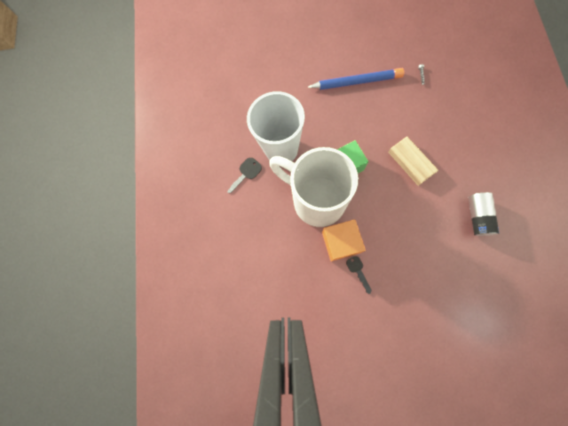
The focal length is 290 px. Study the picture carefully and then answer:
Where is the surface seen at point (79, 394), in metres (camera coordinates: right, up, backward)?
(-0.769, -0.682, -1.104)

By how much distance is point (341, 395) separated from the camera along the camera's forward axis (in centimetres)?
34.6

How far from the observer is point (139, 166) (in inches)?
16.91

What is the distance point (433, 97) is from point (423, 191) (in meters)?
0.142

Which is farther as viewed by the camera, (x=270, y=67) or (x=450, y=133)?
(x=270, y=67)

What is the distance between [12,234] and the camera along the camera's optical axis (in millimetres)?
1264

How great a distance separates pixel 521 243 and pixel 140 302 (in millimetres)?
493

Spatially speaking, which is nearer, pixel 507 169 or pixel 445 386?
pixel 445 386

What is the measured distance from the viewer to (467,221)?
378 mm

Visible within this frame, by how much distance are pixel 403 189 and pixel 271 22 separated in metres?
0.334

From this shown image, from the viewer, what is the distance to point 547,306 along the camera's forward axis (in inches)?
13.79

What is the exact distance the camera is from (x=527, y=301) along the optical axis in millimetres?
353

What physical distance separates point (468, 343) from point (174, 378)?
0.358 meters

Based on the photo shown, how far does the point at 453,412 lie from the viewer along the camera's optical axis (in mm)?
334

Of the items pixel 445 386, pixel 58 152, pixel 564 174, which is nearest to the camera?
pixel 445 386

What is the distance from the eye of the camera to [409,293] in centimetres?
36.5

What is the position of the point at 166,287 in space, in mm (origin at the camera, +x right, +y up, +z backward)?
(-155, -99, -388)
